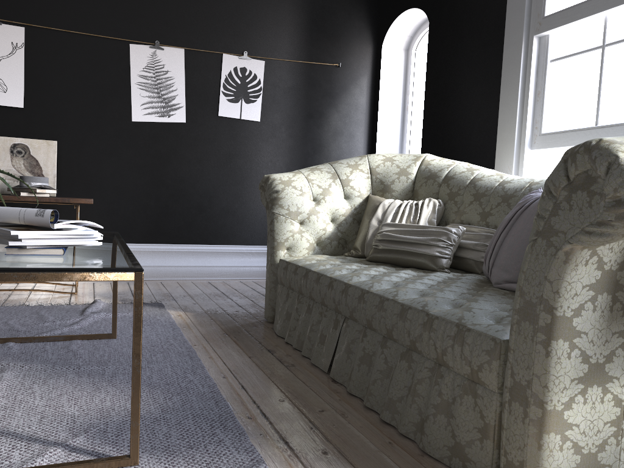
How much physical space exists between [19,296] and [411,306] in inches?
123

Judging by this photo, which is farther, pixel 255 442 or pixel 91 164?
pixel 91 164

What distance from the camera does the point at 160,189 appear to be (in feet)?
16.0

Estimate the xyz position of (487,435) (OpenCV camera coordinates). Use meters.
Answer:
(0.49, 0.54, 1.52)

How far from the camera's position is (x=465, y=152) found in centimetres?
423

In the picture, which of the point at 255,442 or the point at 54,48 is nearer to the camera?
the point at 255,442

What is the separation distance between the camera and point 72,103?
14.9ft

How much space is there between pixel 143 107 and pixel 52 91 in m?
0.73

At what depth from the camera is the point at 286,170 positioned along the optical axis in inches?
209

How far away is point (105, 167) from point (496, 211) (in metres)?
3.34

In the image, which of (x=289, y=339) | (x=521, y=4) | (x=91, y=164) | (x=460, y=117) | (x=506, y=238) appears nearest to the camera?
(x=506, y=238)

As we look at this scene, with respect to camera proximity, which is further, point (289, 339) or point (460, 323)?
point (289, 339)

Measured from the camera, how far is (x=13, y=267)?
1.37 m

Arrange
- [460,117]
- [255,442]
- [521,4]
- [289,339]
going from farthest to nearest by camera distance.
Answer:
[460,117], [521,4], [289,339], [255,442]

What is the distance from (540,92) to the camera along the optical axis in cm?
346

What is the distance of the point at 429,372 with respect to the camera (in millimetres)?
1795

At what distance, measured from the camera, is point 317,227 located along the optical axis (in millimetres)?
3426

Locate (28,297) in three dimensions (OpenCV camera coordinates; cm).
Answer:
(-202, 37, 385)

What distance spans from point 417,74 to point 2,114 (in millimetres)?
3805

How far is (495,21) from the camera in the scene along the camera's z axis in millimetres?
3945

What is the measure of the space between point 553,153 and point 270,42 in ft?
9.18

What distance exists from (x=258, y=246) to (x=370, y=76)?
2106 millimetres

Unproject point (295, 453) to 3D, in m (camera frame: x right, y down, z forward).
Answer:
(-0.05, 0.64, 1.66)
